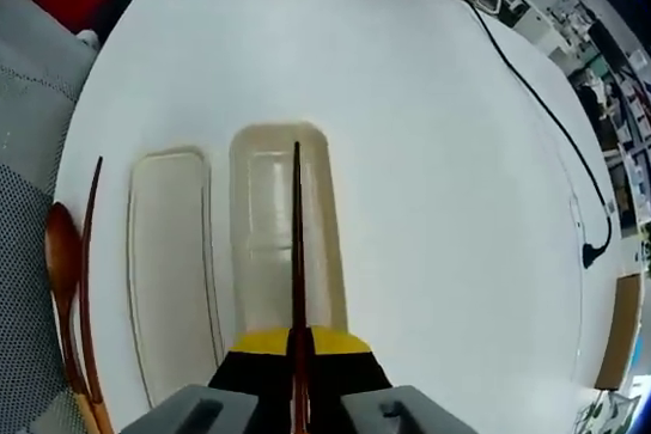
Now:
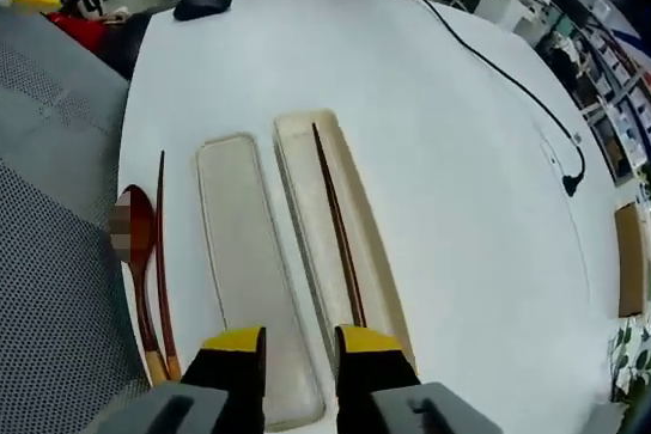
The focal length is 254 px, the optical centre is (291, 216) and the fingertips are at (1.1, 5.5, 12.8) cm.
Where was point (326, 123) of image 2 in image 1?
[309, 145]
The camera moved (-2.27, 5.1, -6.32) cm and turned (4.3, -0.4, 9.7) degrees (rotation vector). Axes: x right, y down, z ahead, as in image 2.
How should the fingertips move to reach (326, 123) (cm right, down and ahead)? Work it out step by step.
In image 1: (309, 145)
Lens distortion: too large to triangulate
Depth by eye: about 20.8 cm
Right of the camera: about 3.0 cm
Down from the camera: about -8.1 cm
From the fingertips = (right, down, depth) - fingertips = (3.0, -8.1, 20.8) - (1.1, 5.5, 12.8) = (1.9, -13.6, 8.0) cm
Would the fingertips close on that exact spot? no
